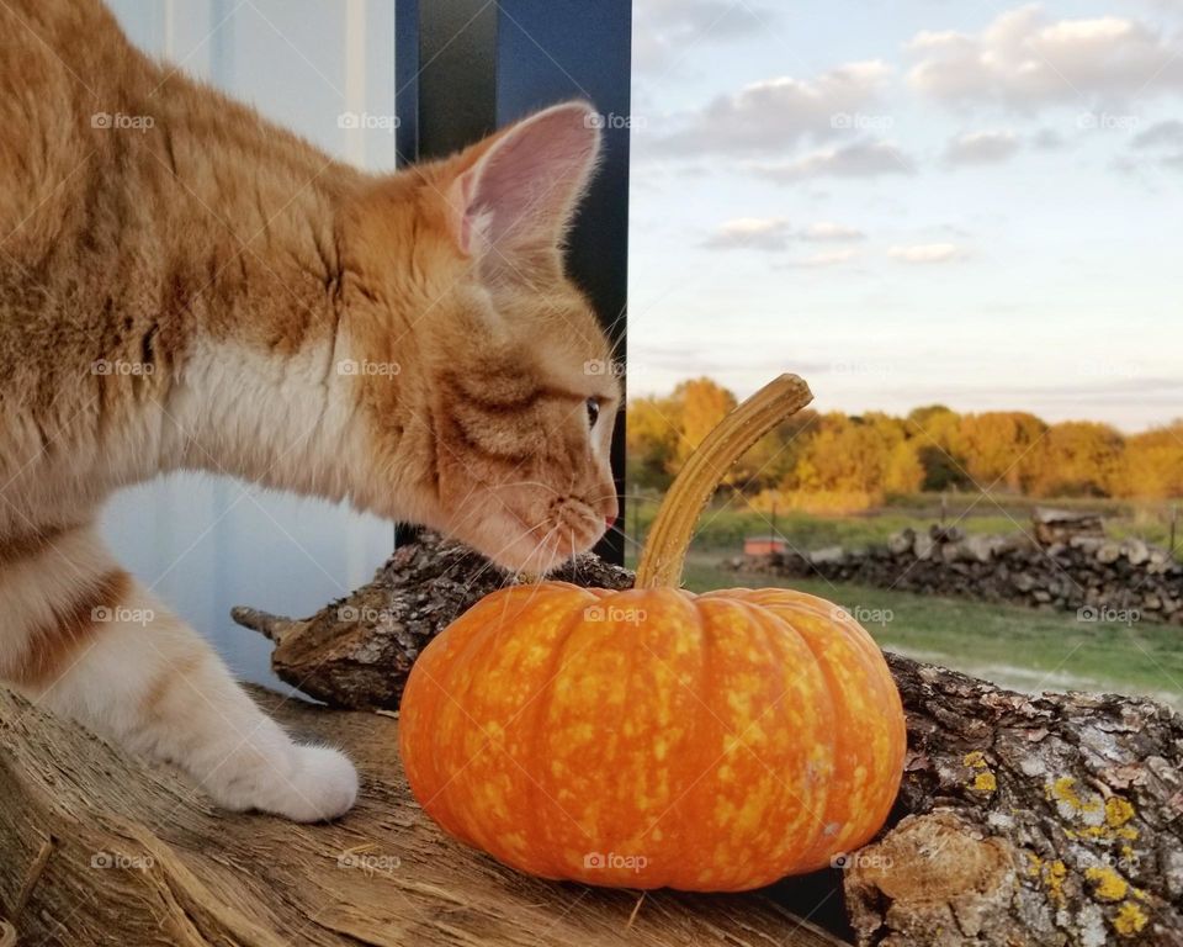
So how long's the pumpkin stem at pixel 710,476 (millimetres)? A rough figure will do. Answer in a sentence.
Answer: Judging from the image, the pumpkin stem at pixel 710,476 is about 66 mm long.
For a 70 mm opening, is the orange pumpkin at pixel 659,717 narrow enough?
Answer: nope
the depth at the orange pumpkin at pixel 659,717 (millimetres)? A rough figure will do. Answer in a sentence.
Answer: Looking through the camera, the orange pumpkin at pixel 659,717 is about 368 mm away.
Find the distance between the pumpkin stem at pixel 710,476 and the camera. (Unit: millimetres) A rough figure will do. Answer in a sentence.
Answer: In this image, the depth of the pumpkin stem at pixel 710,476 is roughly 415 mm.
